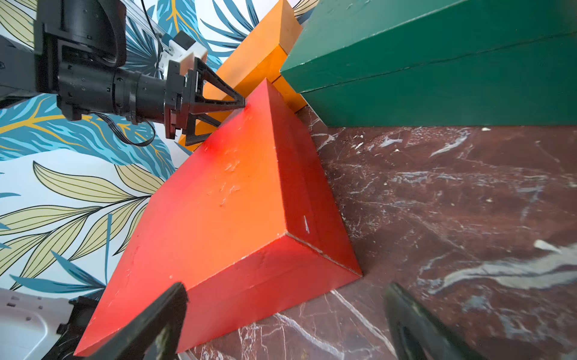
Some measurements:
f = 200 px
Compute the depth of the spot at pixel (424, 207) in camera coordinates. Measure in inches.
Around 7.6 inches.
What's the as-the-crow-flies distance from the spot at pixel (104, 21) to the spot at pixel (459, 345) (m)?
About 0.372 meters, straight-line.
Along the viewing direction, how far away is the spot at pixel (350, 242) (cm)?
About 22.5 centimeters from the camera.
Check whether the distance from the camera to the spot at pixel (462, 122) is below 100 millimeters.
no
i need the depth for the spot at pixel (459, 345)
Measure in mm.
Estimated at 61 millimeters.
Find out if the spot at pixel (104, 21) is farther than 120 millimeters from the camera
yes
